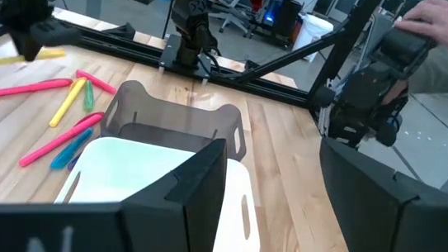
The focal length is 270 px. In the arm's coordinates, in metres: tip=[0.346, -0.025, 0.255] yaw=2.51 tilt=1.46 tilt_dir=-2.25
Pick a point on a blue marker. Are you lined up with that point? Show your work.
Blue marker: pixel (61, 160)
Going straight down, the gripper lands: below the picture
Error right in the picture: about -0.191 m
Error up in the picture: about 0.192 m
Picture right, in the arm's axes = (cos(yaw), sin(yaw)) = (cos(2.51), sin(2.51)) = (-0.807, 0.590)
Picture up, in the arm's axes = (-sin(yaw), cos(yaw)) = (-0.590, -0.807)
Move = error right * picture right + error up * picture up = -0.191 * (-0.807, 0.590) + 0.192 * (-0.590, -0.807) = (0.041, -0.268) m
Target = tip + move = (0.346, -0.025) + (0.041, -0.268) = (0.387, -0.293) m
Distance to move = sqrt(0.041^2 + (-0.268)^2) = 0.271 m
Lined up (within 0.02 m)? 0.271 >= 0.02, so no
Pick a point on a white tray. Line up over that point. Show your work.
White tray: pixel (121, 164)
Going straight down, the gripper lands: below the picture
Error right in the picture: about -0.107 m
Error up in the picture: about 0.170 m
Picture right, in the arm's axes = (cos(yaw), sin(yaw)) = (cos(2.51), sin(2.51)) = (-0.807, 0.590)
Picture up, in the arm's axes = (-sin(yaw), cos(yaw)) = (-0.590, -0.807)
Move = error right * picture right + error up * picture up = -0.107 * (-0.807, 0.590) + 0.170 * (-0.590, -0.807) = (-0.014, -0.200) m
Target = tip + move = (0.346, -0.025) + (-0.014, -0.200) = (0.332, -0.225) m
Distance to move = sqrt((-0.014)^2 + (-0.200)^2) = 0.200 m
Lined up before the move (within 0.02 m)? 0.200 >= 0.02, so no
